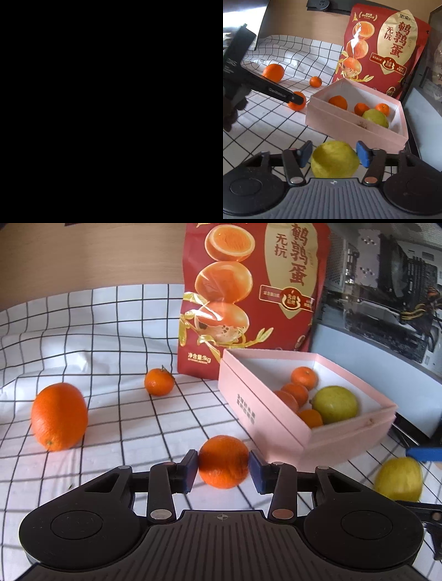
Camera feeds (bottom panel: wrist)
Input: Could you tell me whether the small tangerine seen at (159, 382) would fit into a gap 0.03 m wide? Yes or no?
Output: No.
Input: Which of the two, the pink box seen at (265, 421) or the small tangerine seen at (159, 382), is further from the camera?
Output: The small tangerine.
